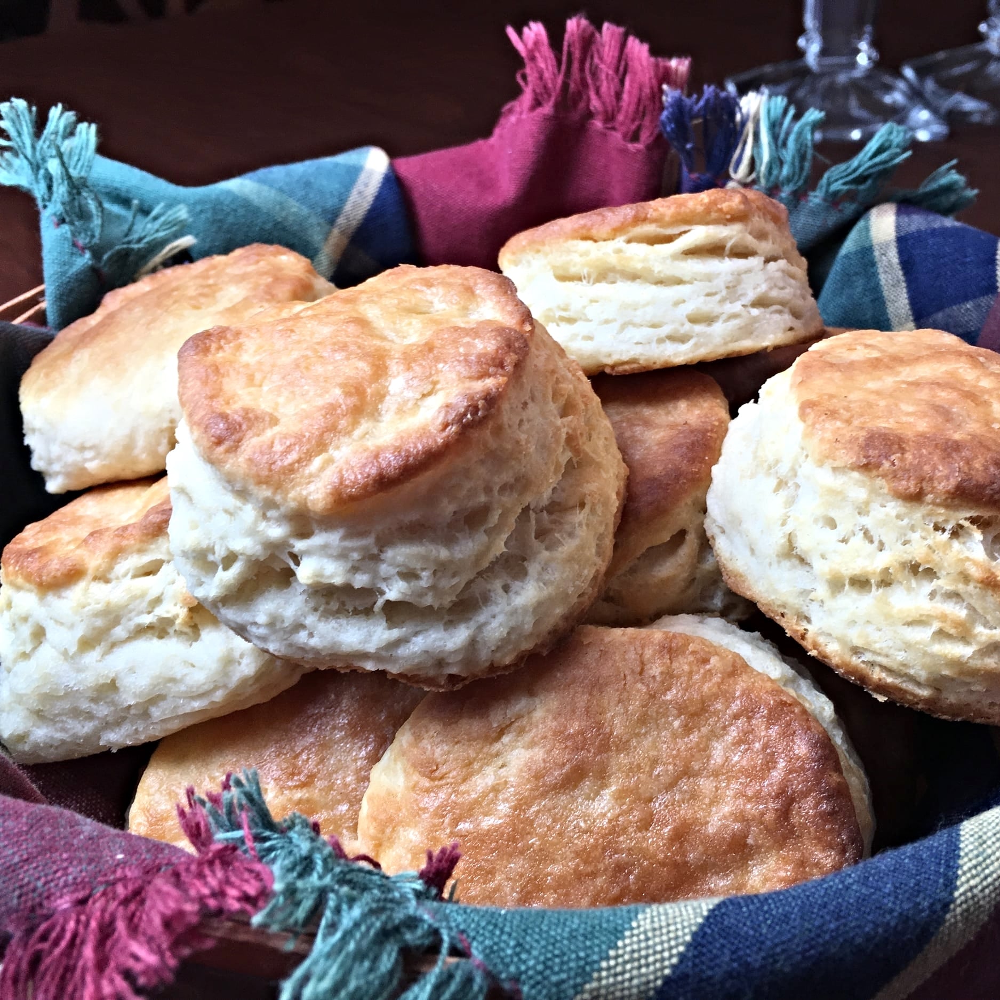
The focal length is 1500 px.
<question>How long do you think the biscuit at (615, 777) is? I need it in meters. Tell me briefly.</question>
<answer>Probably 0.06 m.</answer>
